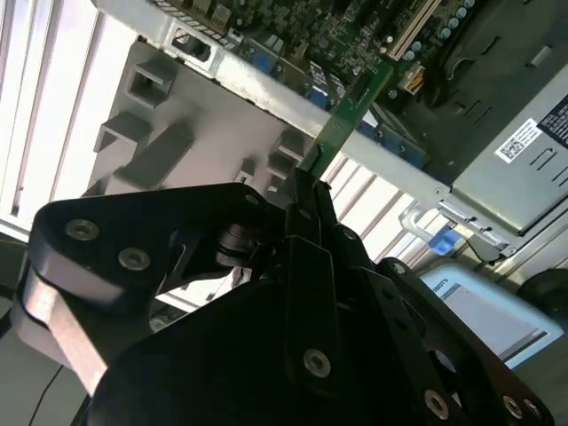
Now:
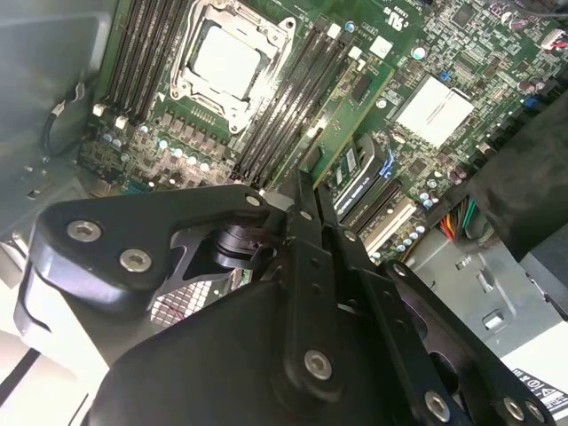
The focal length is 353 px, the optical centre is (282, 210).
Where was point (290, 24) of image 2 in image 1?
out of view
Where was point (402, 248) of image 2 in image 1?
[447, 32]
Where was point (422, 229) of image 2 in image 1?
[472, 0]
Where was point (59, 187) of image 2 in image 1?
out of view
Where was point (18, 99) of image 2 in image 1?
out of view
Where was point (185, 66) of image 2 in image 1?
out of view
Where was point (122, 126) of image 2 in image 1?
out of view
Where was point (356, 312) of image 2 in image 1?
on the gripper
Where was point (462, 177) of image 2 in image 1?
out of view
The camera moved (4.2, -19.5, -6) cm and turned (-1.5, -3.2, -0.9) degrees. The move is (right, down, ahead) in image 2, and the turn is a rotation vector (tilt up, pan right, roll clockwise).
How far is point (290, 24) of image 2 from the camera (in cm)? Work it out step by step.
Same point in image 1: out of view, so can't triangulate
Depth ≈ 25.8 cm
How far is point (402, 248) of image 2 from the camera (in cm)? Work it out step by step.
Same point in image 1: (447, 32)
Lens distortion: small
Without the rotation = (447, 32) rotated by (1.5, 3.2, 0.9) degrees = (477, 18)
Shift in y = 18 - 248 = -230 px
Pixels from centre = 18 - 210 = -192 px
Depth = (focal length × move down - pixels from centre × move ahead) / shift = (353 × (-19.5) - (-192) × (-6)) / (-230) = (-6883.5 - 1152) / (-230) = -8035.5 / (-230) = 34.9 cm
